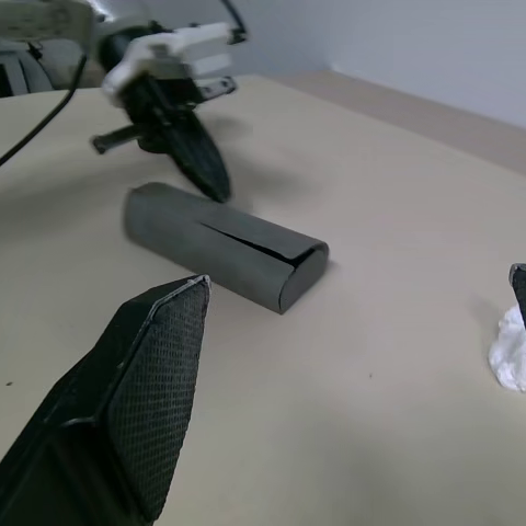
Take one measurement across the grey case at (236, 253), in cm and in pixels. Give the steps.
True span ≈ 15.5 cm
Endpoints: (124, 212), (314, 282)
Span in the image = √((314 − 124)² + (282 − 212)²) = 202 px
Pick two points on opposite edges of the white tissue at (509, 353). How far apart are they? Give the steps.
True span ≈ 4.2 cm
Endpoints: (500, 322), (520, 390)
Span in the image = √((520 − 500)² + (390 − 322)²) = 71 px
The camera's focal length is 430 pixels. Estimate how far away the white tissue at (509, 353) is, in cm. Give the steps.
Distance from the camera = focal length × true span ÷ span in the image = 430 × 4.2 ÷ 71 = 25.4 cm
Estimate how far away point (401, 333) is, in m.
0.276
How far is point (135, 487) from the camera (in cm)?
6.1
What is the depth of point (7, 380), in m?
0.225
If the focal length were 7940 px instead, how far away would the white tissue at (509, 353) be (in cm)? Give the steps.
Distance from the camera = focal length × true span ÷ span in the image = 7940 × 4.2 ÷ 71 = 469.7 cm
